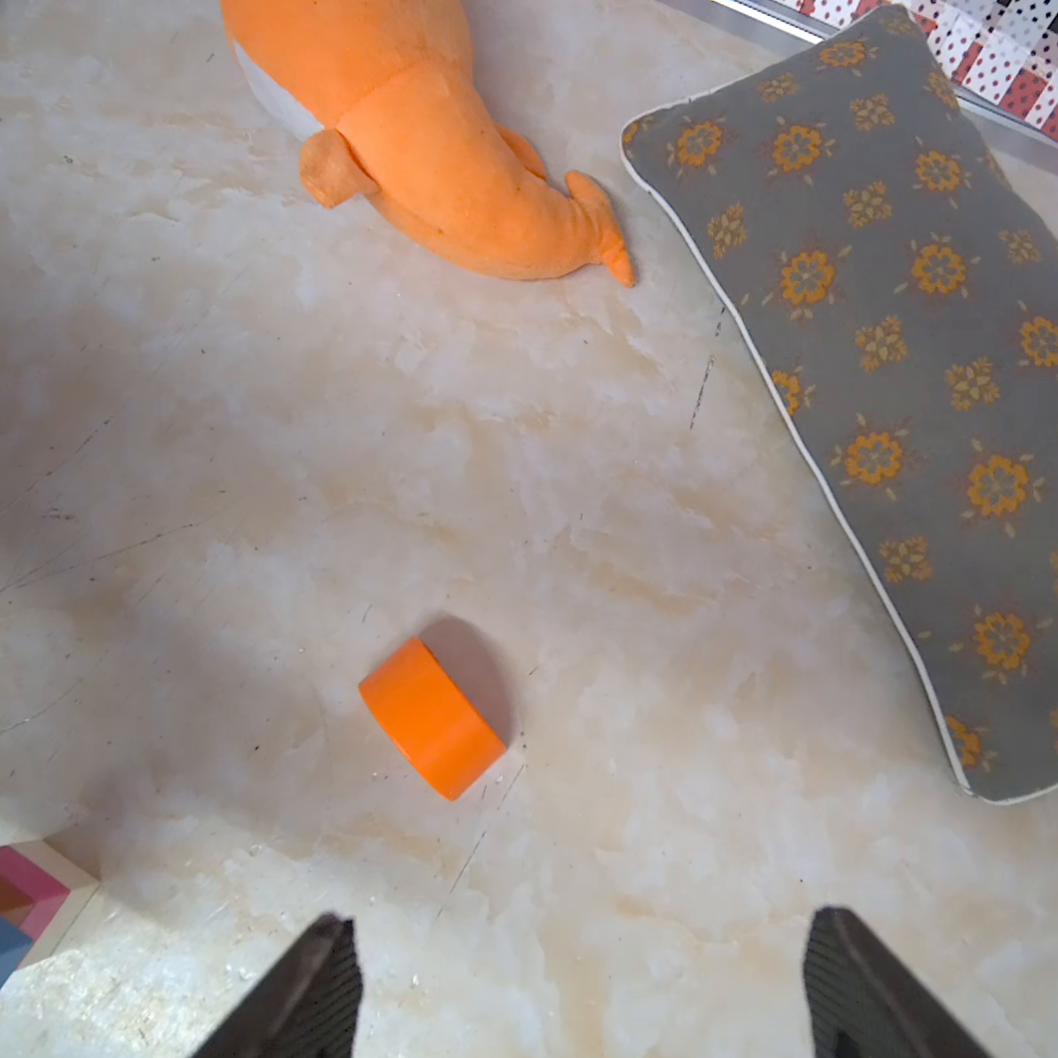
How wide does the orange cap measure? The orange cap: about 0.031 metres.
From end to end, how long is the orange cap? close to 0.060 metres
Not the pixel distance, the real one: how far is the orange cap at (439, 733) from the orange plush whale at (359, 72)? It's about 0.277 metres.
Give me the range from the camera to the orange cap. It's roughly 0.270 metres from the lens.
